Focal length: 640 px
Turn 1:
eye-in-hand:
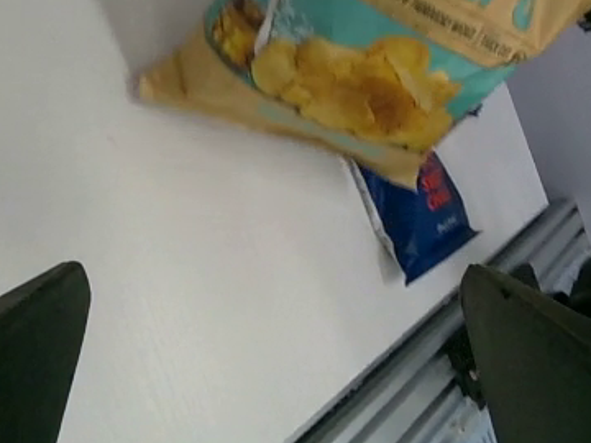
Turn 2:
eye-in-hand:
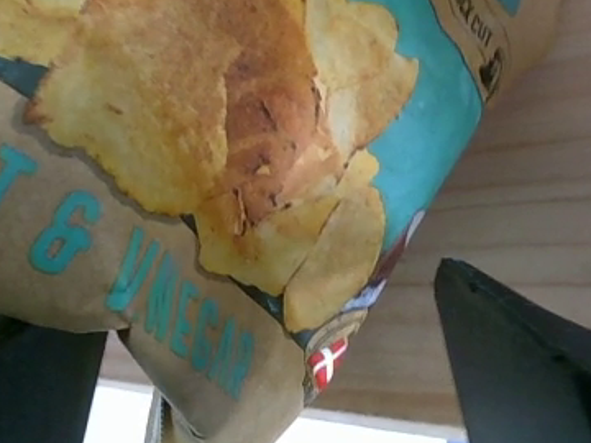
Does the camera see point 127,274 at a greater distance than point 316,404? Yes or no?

No.

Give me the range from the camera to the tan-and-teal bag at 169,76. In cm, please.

11.0 centimeters.

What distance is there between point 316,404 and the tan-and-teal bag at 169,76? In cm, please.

13.6 centimeters.

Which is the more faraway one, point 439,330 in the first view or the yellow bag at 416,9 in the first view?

Point 439,330 in the first view.

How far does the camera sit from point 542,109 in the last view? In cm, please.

22.7 centimeters.

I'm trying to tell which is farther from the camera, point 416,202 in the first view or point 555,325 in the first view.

Point 416,202 in the first view.

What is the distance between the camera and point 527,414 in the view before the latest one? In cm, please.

11.3 centimeters.

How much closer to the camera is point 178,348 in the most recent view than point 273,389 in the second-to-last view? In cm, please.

29.4 centimeters.

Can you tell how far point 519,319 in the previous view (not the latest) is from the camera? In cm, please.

11.7 centimeters.

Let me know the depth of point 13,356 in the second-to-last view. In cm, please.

10.7 centimeters.

